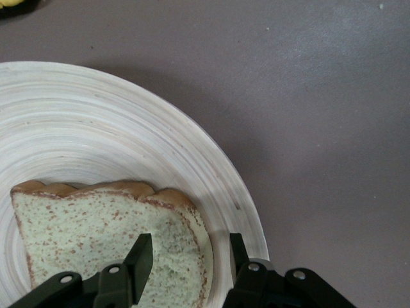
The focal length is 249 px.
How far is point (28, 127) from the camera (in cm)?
17.5
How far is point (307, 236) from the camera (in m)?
0.20
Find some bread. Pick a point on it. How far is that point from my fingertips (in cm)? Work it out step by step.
Where the fingertips would meet: at (190, 245), depth: about 16.4 cm
Bread: at (90, 243), depth: about 17.8 cm
Forward = object depth - fingertip depth = 17.8 - 16.4 = 1.4 cm
Right of the fingertips: about -7.3 cm
Down from the fingertips: about 0.4 cm
Distance = sqrt(forward^2 + right^2 + down^2) = sqrt(1.4^2 + (-7.3)^2 + 0.4^2) = 7.4 cm
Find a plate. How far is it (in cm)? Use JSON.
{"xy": [115, 128], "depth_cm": 16.8}
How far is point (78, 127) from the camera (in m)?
0.17
